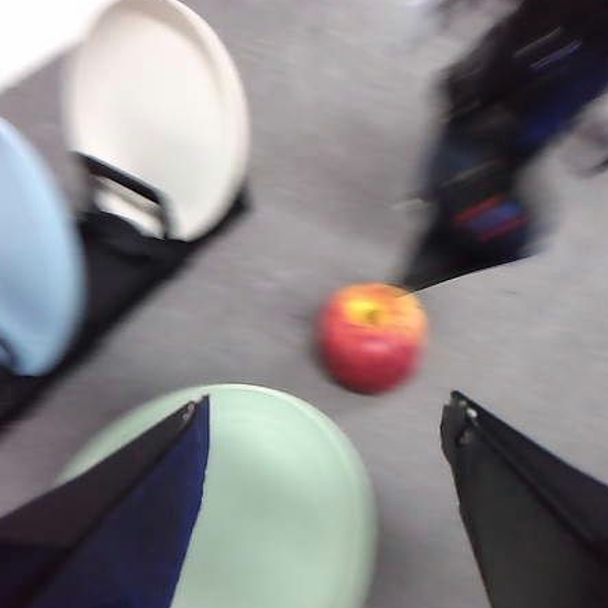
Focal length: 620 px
<question>Do you think the apple @ (375, 325) is narrow enough for the gripper fingers if they open to 10 cm?</question>
<answer>Yes</answer>
<question>In the wrist camera image, does the green plate @ (283, 541) need to be moved right or left to be at the apple @ (375, 325)?</question>
<answer>Right</answer>
<question>In this photo, which way must the green plate @ (283, 541) travel vertically to reach the apple @ (375, 325): up or down?</question>
<answer>Up</answer>
